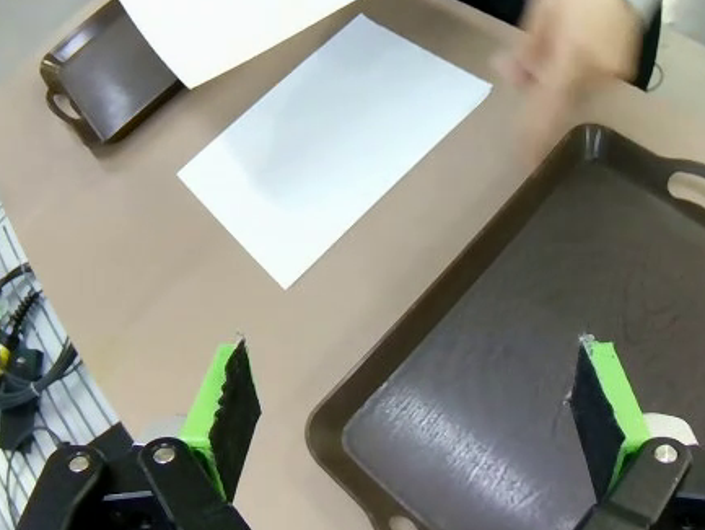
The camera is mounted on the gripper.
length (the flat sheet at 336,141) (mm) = 299
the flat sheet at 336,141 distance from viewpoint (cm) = 61.6
